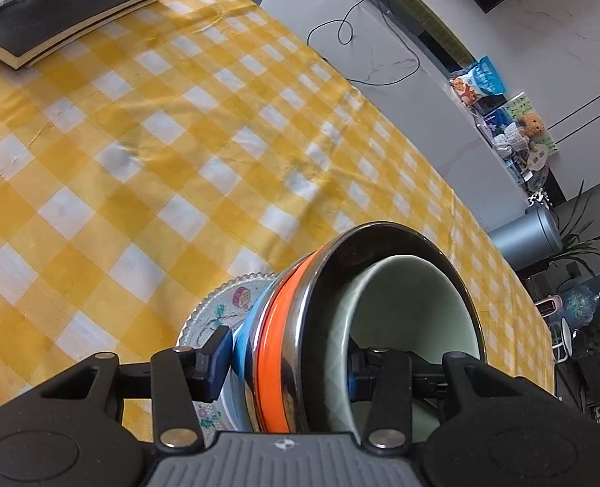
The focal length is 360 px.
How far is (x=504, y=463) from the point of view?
4.6 cm

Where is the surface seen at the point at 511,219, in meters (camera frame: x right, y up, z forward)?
(1.159, 0.139, 1.697)

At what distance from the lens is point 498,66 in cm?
140.5

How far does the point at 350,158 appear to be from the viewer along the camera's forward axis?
42.1 centimetres

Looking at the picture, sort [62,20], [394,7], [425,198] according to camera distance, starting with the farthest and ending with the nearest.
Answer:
[394,7] > [425,198] > [62,20]

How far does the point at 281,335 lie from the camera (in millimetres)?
111

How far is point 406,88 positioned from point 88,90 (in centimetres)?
148.0

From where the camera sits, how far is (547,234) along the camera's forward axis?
1428 millimetres

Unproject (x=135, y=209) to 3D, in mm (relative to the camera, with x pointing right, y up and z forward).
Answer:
(-113, 24, 227)

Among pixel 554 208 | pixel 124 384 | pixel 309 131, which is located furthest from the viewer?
pixel 554 208

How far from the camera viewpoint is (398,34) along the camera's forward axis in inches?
52.72

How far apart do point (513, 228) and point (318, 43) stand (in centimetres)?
131.1

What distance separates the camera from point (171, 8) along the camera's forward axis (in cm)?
34.1

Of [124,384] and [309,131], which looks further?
[309,131]

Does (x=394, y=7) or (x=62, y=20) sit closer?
(x=62, y=20)

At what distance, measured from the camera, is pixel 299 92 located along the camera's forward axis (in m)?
0.42

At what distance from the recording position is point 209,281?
0.24 m

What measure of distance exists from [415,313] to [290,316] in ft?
0.30

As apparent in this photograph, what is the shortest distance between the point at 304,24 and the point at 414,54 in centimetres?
50.0

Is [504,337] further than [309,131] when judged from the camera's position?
Yes

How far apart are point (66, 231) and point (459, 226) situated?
21.73 inches

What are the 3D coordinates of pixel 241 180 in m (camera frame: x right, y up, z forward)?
(-0.050, 0.055, 0.299)

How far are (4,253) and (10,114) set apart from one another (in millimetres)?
112
